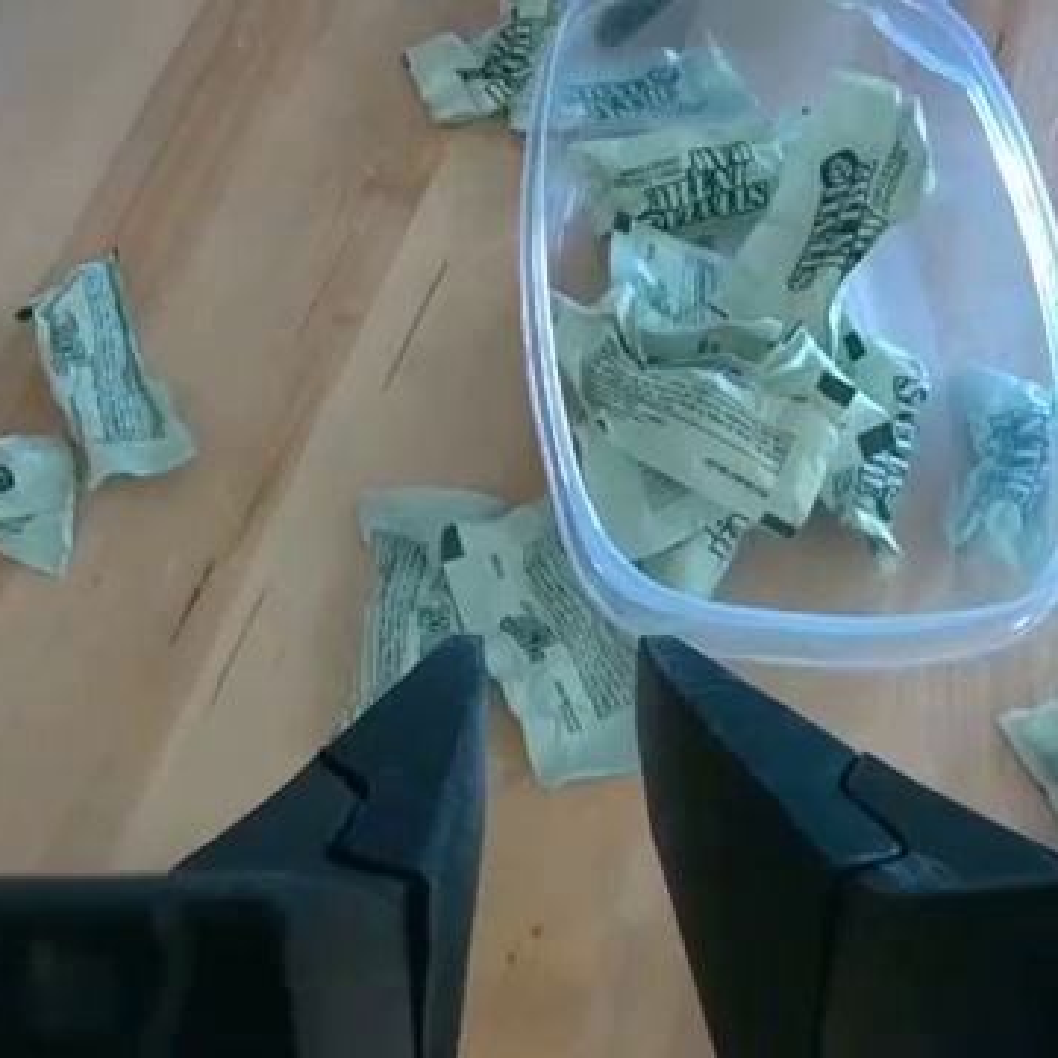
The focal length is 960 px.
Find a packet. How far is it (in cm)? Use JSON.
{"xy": [559, 656], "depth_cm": 18.8}
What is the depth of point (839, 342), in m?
0.207
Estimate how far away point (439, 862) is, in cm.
6.4
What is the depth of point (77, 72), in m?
0.242
